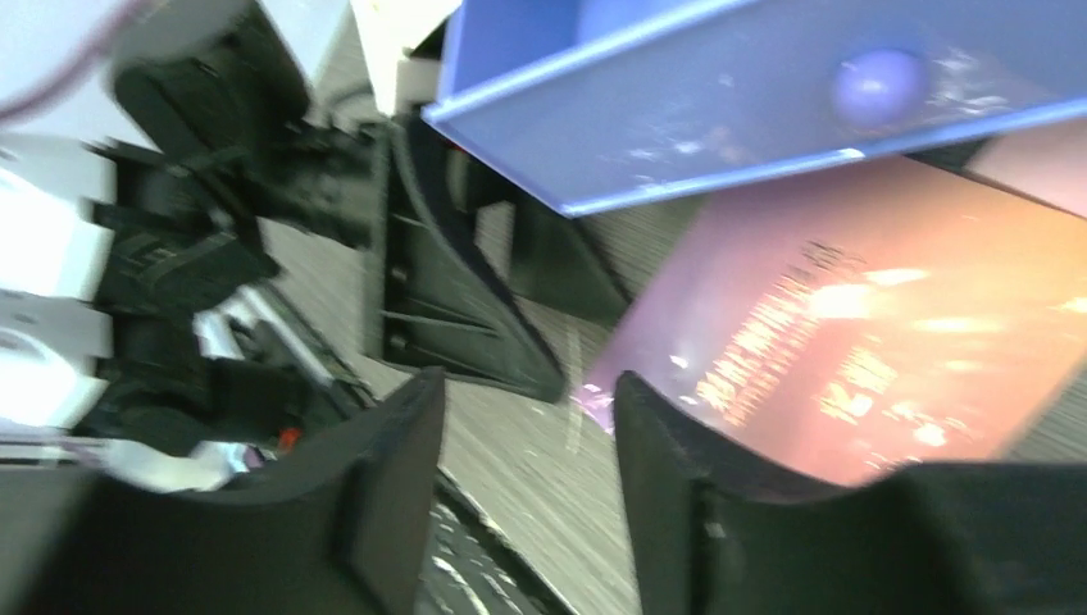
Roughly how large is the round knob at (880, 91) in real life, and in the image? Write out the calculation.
Actual span ≈ 1.7 cm
Edges: (880, 50), (880, 126)
Apparent span = 126 − 50 = 76 px
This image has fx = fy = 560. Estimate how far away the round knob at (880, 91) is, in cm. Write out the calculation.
Depth = focal length × actual span ÷ apparent span = 560 × 1.7 ÷ 76 = 12.5 cm
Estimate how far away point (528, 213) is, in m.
0.297
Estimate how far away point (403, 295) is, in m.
0.225
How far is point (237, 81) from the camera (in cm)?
22.5
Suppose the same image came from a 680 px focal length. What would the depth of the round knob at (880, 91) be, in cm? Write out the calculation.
Depth = focal length × actual span ÷ apparent span = 680 × 1.7 ÷ 76 = 15.2 cm
